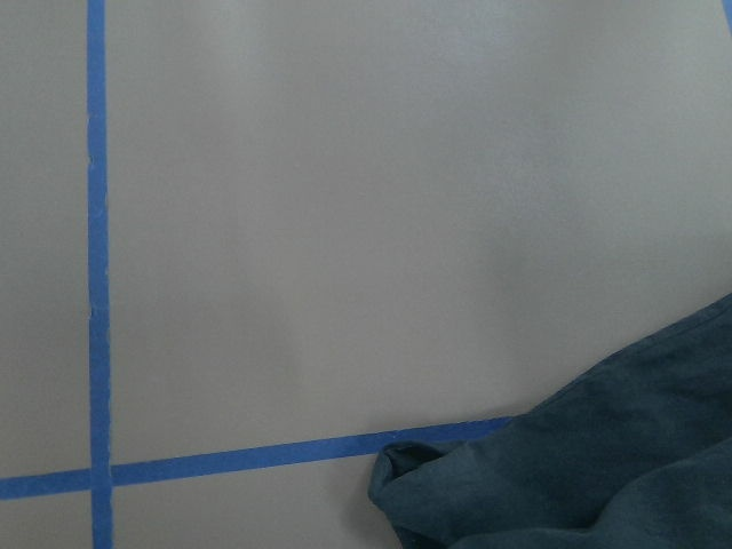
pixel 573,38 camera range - 0.333 m
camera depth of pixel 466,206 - 0.303 m
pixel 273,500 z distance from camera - 0.264 m
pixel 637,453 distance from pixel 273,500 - 0.186 m
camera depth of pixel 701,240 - 0.312 m
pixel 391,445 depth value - 0.267 m
